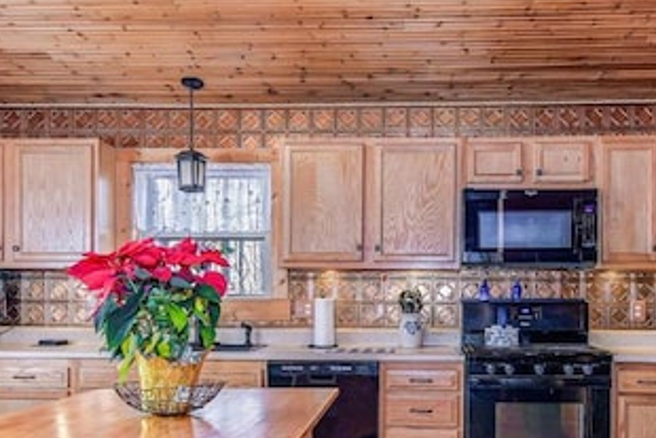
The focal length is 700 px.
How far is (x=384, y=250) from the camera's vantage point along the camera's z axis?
4322 millimetres

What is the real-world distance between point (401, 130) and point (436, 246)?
36.2 inches

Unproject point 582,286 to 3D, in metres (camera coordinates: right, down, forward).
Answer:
(1.66, 0.44, 4.39)

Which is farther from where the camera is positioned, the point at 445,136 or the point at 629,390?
the point at 445,136

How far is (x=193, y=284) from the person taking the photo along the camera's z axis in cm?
190

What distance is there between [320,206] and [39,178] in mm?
1769

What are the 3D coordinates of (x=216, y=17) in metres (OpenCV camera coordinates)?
(-0.59, -1.08, 4.04)

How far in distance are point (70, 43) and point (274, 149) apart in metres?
1.32

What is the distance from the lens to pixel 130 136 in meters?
5.02

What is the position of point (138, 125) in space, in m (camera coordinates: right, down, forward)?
(-1.29, -0.62, 5.03)

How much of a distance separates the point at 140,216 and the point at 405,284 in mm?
1822

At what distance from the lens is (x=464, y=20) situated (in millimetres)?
3912

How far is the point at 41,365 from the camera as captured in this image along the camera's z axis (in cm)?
422

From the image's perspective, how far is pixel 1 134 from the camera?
5.10 m

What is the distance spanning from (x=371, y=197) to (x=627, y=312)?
1.82 meters

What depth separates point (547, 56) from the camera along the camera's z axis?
4159 mm

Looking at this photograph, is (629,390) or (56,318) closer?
(629,390)

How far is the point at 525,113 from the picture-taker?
4.66 metres

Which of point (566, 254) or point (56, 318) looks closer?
point (566, 254)

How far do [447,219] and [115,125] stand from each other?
2400 millimetres

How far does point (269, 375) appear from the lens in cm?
405
